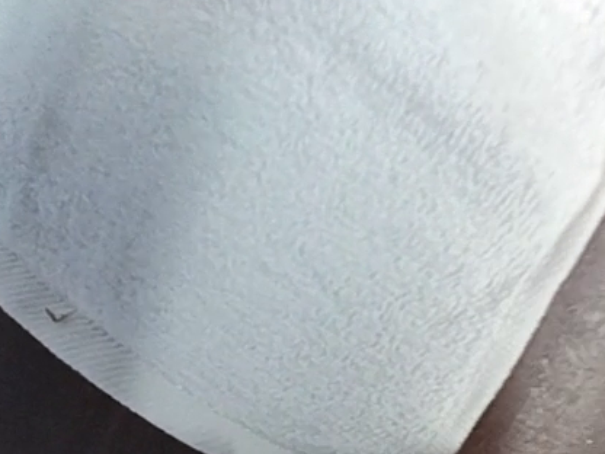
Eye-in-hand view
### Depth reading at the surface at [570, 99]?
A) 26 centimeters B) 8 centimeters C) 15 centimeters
B)

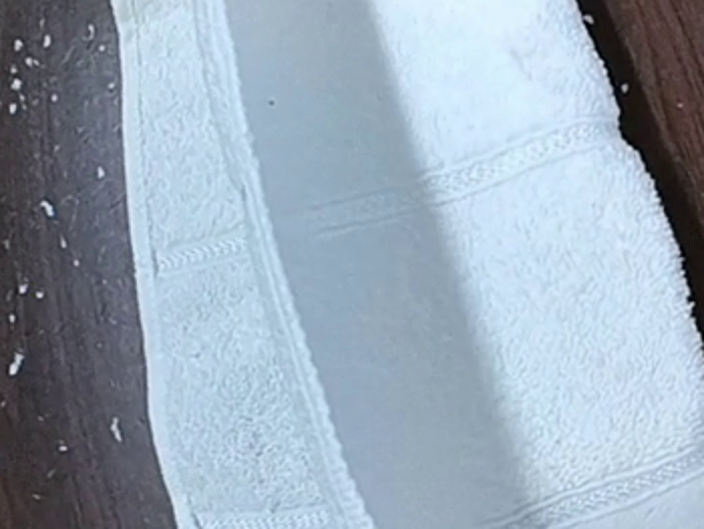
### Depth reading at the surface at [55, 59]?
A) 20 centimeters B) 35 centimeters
A)

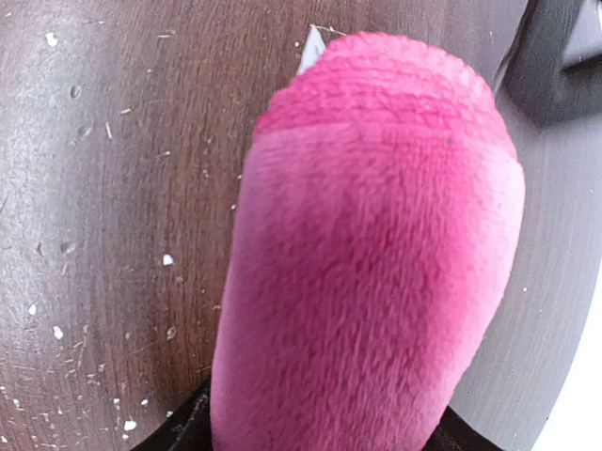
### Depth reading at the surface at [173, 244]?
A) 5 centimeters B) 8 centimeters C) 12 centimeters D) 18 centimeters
B)

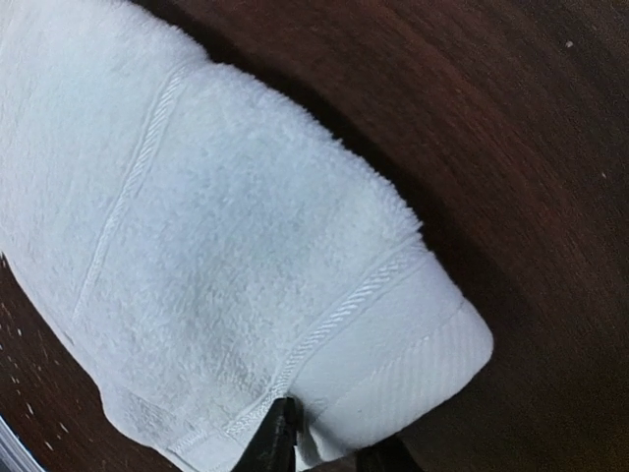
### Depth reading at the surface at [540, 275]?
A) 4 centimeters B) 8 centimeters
B)

